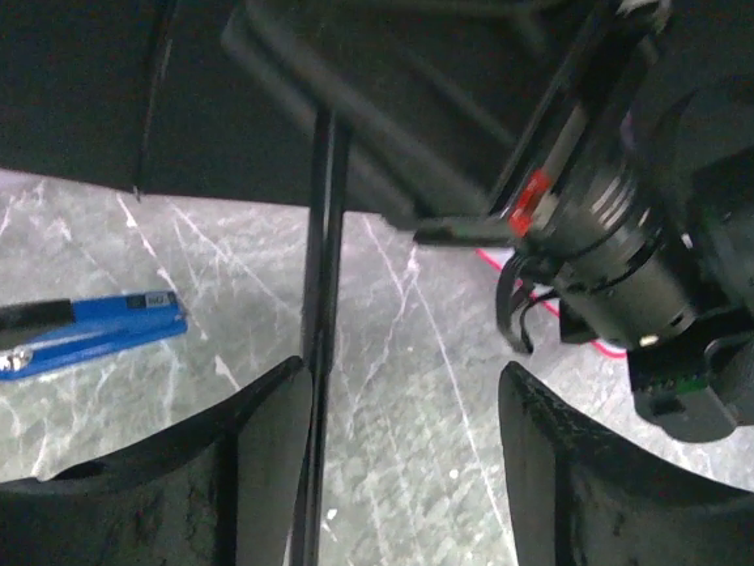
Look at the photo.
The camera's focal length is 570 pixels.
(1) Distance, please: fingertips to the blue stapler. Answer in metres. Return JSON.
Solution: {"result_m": 0.41}
